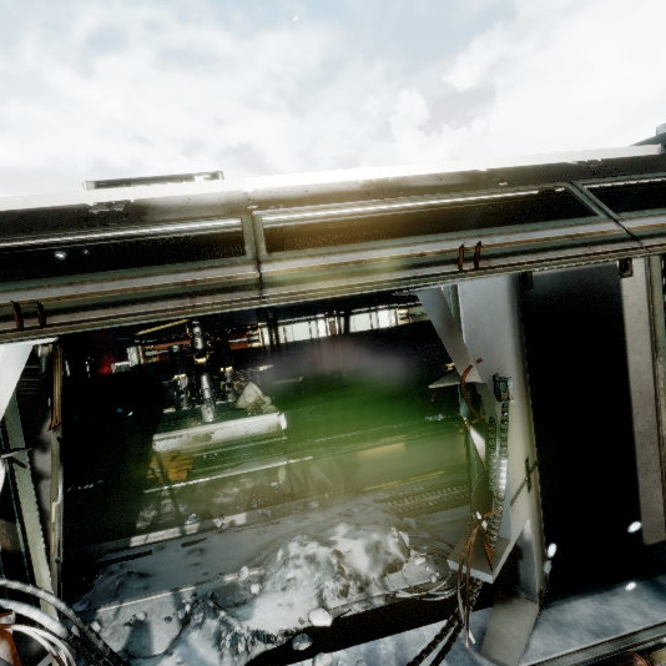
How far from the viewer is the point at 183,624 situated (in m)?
3.65

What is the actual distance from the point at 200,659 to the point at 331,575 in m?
1.19

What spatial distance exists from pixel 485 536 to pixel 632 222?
3.42 m

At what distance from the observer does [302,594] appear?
12.2ft

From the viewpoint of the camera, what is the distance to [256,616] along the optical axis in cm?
352

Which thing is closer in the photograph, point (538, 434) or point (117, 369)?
point (538, 434)

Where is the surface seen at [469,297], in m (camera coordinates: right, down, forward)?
(0.84, -0.22, 2.43)

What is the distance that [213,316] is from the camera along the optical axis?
10.9m

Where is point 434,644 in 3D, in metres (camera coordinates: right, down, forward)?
(0.68, 2.08, 2.78)

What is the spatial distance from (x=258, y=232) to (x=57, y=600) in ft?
9.81

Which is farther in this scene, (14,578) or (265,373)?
(265,373)

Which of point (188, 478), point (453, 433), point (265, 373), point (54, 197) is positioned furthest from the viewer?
point (265, 373)

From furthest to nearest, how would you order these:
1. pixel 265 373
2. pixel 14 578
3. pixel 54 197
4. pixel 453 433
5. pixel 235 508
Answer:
pixel 265 373
pixel 453 433
pixel 235 508
pixel 54 197
pixel 14 578

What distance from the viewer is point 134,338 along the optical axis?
10.6 metres

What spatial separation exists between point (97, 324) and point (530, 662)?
3.92 meters

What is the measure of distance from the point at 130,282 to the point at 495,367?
113 inches

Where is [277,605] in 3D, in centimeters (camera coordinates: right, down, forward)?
(-49, 238, 363)

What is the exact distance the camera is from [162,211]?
503 cm

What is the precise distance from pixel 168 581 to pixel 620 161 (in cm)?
884

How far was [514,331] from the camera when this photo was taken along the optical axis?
3.09m

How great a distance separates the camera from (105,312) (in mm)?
3026

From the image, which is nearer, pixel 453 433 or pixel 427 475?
pixel 427 475

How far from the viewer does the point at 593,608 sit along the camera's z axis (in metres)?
3.27
